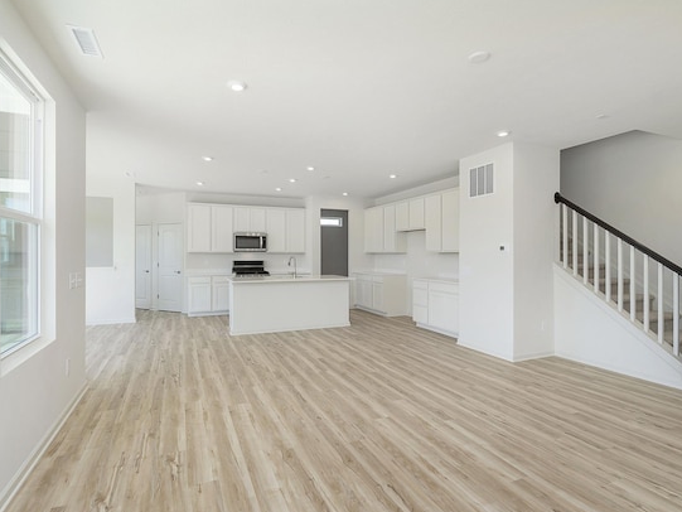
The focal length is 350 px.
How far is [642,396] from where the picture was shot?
3417 mm

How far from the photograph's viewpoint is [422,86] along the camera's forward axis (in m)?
2.96

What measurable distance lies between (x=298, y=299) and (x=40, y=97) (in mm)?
4433

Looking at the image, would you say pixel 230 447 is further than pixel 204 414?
No

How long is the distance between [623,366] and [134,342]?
643 centimetres

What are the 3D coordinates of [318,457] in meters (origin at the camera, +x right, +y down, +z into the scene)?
(-0.15, 1.31, 2.25)

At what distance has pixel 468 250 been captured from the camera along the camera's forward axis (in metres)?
5.14

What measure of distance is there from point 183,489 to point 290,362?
2.41 meters

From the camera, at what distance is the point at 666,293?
15.3 ft

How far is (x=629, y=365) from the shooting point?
13.3ft

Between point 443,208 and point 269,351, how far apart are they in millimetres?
3760

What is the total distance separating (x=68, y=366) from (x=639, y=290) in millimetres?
6577

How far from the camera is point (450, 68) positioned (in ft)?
8.76

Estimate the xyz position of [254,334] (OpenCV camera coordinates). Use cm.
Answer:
(-147, 132, 573)

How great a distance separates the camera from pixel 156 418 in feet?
8.93

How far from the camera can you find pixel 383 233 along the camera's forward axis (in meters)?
8.06

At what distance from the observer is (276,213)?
8140 mm

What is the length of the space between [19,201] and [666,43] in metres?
4.45

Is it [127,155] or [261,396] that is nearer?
[261,396]

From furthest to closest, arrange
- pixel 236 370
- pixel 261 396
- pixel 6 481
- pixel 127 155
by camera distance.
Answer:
pixel 127 155, pixel 236 370, pixel 261 396, pixel 6 481

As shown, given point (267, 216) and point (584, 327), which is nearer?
point (584, 327)

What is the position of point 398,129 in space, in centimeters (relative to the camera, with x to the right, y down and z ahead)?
(65, -144, 398)

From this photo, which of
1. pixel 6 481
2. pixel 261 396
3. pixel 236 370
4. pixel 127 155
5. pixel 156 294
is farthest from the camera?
pixel 156 294
